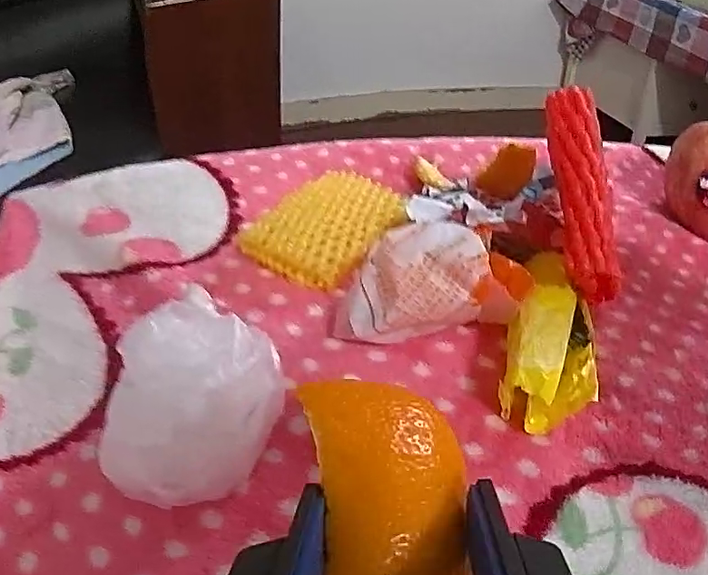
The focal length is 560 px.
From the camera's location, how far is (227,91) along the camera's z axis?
73.3 cm

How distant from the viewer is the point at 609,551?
0.159 metres

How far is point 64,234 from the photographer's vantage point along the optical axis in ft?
0.962

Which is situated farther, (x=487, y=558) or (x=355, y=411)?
(x=355, y=411)

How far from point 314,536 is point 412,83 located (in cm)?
172.5

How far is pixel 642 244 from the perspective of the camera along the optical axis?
0.306m

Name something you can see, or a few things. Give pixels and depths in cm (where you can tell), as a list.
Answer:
- white crumpled bag [192,411]: 15.4 cm
- yellow wrapper [551,361]: 20.0 cm
- red foam net [583,198]
- black armchair [43,16]: 93.8 cm
- yellow foam net [329,229]

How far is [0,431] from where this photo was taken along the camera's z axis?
190mm

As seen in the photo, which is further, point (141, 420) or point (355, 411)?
point (141, 420)

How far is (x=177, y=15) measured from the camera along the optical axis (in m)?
0.641

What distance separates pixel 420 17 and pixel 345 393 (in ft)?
5.379

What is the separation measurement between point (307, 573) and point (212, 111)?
0.744 meters

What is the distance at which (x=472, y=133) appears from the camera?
1.641m

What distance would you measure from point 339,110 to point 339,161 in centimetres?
137.7

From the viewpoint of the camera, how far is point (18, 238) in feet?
0.949

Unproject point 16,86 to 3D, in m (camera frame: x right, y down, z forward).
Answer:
(-0.612, -0.381, 0.837)

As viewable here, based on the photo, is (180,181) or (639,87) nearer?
(180,181)

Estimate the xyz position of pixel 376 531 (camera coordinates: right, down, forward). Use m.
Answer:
(0.004, 0.050, 0.107)
